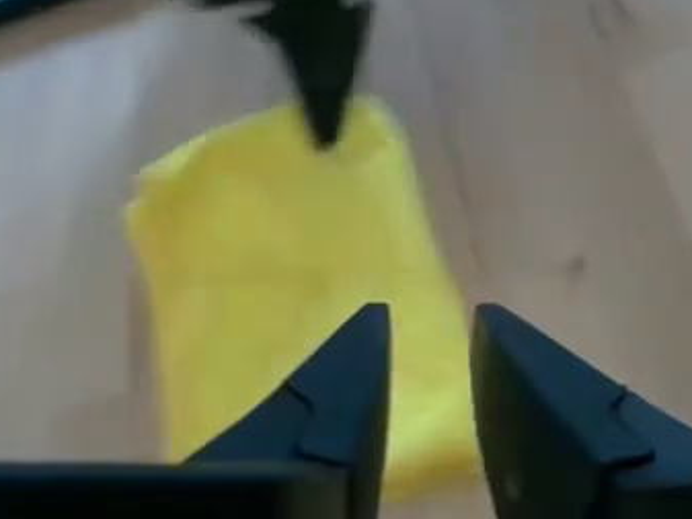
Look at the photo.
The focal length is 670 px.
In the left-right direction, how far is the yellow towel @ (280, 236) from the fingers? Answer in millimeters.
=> Close to 62 mm left.
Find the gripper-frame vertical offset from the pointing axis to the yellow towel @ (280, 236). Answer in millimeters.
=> Go 74 mm down.
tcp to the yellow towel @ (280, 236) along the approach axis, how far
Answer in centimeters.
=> Looks like 23.7 cm.
